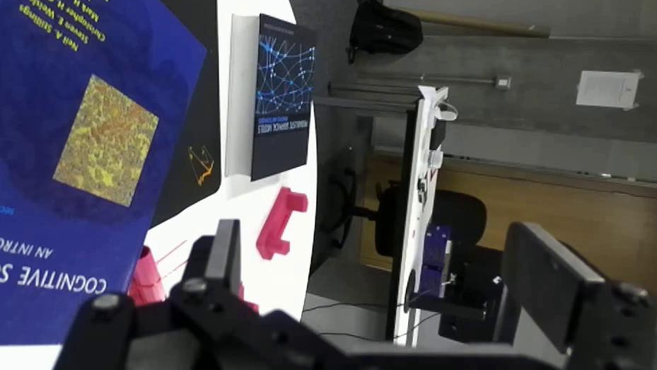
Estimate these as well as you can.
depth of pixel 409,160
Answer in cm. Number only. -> 234
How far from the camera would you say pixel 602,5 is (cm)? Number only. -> 347
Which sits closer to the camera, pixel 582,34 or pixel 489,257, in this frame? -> pixel 489,257
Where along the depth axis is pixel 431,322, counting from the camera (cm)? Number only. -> 299
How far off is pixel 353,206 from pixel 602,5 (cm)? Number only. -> 215
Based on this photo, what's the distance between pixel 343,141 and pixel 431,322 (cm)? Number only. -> 135
